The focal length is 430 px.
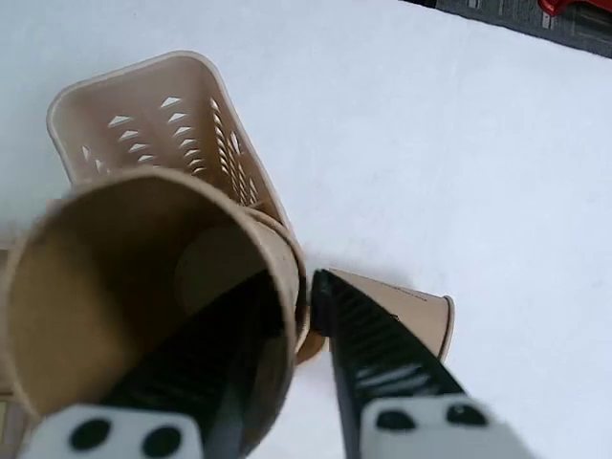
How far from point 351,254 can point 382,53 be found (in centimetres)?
18.5

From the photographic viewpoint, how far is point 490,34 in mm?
400

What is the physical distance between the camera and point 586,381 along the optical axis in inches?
13.33

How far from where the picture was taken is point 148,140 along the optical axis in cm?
23.4

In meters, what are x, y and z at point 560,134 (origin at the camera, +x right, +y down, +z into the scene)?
(0.218, -0.085, 0.384)

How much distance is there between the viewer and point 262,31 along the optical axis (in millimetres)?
378

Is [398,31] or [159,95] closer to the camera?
[159,95]

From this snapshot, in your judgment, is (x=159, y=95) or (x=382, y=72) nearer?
(x=159, y=95)

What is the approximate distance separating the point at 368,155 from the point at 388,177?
0.082ft

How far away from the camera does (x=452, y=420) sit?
7.7 cm

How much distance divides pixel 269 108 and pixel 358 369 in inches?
11.92

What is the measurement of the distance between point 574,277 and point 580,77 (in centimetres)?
18.9

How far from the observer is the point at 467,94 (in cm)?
38.4

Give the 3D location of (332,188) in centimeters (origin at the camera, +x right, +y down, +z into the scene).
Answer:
(1.4, -3.4, 35.1)

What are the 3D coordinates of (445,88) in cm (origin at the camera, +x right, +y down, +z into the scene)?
(11.5, -12.5, 38.3)

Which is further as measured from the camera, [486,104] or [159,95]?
[486,104]

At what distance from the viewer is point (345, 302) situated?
122mm

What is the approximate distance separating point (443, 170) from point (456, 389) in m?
0.30

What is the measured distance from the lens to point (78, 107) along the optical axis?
187 millimetres

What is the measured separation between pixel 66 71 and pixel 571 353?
463 mm

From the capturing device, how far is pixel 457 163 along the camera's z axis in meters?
0.37
